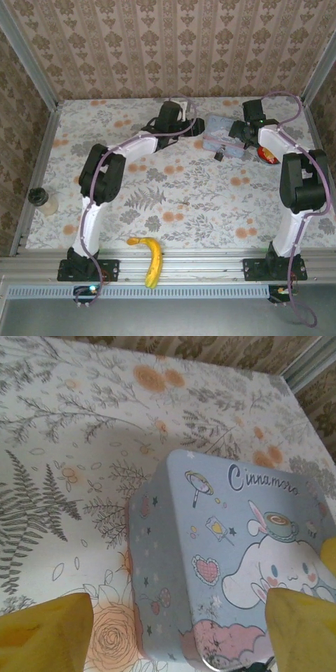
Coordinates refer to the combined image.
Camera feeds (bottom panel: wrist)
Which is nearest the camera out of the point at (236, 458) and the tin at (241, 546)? tin at (241, 546)
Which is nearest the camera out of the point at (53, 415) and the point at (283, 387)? point at (53, 415)
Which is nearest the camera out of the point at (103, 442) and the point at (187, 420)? point at (103, 442)
